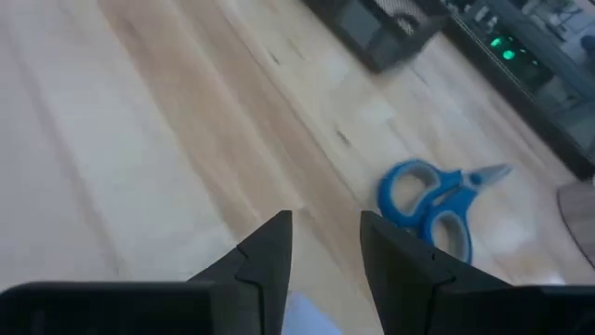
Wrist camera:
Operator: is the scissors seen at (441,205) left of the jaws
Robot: nope
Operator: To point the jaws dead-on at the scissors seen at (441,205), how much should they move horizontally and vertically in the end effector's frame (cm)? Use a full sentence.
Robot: The alignment correction needed for the scissors seen at (441,205) in the gripper's frame is 8.3 centimeters to the right and 3.6 centimeters down.
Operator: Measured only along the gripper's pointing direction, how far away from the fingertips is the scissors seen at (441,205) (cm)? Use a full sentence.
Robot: The scissors seen at (441,205) lie ahead of the gripper tips, along the gripper axis, by 8.2 centimeters.
